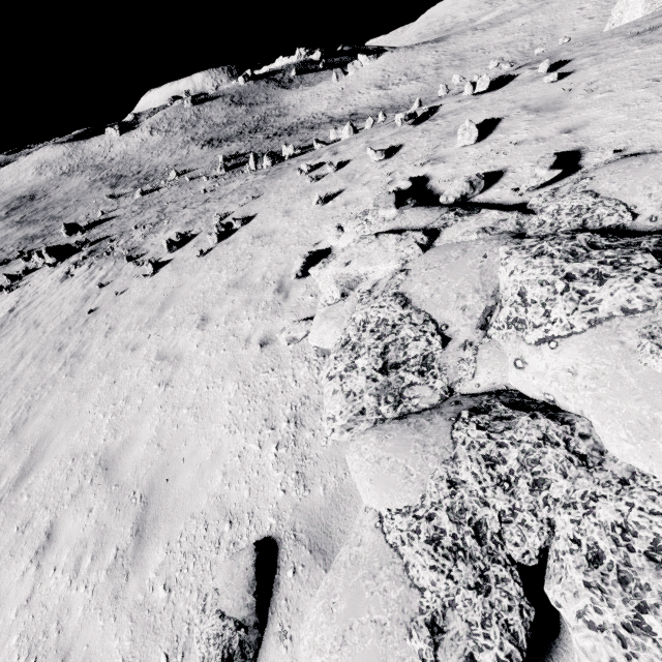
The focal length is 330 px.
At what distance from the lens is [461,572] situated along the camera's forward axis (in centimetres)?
219

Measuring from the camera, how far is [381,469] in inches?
114

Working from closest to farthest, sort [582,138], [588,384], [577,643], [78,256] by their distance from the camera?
1. [577,643]
2. [588,384]
3. [582,138]
4. [78,256]

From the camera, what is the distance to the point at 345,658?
2246 mm

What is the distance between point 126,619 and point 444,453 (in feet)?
12.3

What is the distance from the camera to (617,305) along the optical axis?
103 inches

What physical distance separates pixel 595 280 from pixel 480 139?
205 inches

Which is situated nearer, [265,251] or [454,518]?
[454,518]

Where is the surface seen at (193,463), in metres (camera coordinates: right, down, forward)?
(-1.83, 1.78, 4.43)

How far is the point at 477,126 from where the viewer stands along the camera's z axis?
23.5ft

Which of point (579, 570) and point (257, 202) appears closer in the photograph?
point (579, 570)

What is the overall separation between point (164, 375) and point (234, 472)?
3108mm

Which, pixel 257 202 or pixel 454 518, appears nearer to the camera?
pixel 454 518

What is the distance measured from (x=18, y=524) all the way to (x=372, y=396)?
6310 millimetres

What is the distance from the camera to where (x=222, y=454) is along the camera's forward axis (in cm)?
429

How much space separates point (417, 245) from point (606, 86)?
16.2ft

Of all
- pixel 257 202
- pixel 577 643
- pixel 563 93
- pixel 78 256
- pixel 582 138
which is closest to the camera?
pixel 577 643

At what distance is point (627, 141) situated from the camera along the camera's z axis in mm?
4488

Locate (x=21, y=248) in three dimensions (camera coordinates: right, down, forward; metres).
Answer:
(-34.31, -9.11, 36.66)

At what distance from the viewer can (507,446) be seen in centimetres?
250

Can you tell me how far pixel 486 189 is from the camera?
17.5 feet

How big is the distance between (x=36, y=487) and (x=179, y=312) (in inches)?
163

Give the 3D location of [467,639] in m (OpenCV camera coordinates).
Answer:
(0.84, 1.91, 2.05)
